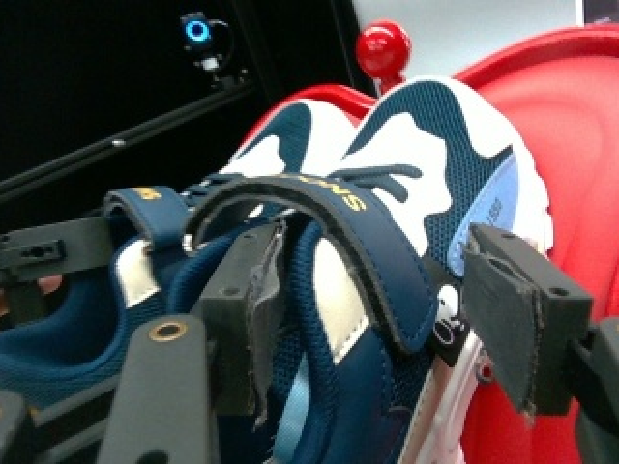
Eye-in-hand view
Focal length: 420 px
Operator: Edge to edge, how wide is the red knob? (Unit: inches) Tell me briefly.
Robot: 1.2 inches wide.
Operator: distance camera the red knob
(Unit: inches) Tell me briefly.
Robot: 9.4 inches or so.
